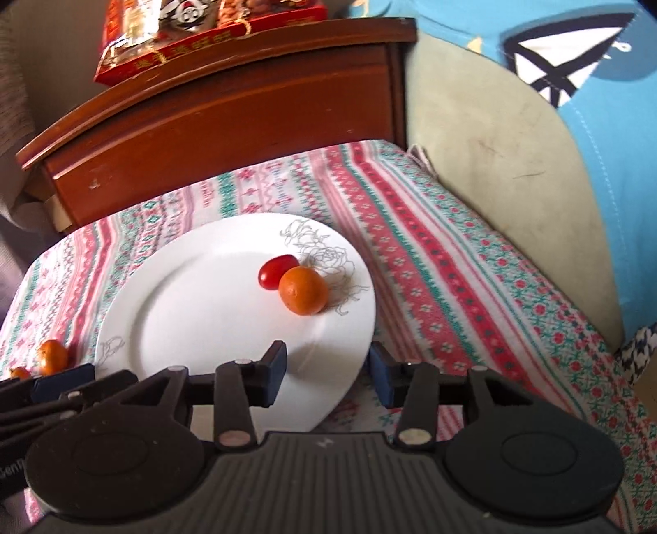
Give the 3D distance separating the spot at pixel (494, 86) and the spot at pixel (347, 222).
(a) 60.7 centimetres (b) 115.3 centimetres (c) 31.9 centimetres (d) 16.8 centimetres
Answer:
(d)
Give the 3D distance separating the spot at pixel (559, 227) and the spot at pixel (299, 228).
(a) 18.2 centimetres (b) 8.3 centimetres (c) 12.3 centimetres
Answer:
(a)
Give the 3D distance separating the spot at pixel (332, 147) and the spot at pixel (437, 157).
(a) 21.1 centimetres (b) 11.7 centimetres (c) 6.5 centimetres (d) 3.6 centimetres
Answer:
(b)
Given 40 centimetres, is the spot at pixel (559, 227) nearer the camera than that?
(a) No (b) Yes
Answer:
(b)
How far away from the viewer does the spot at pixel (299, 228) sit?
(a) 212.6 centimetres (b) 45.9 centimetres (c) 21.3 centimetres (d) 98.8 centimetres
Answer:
(c)
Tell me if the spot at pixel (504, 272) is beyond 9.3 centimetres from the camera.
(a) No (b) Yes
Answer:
(b)
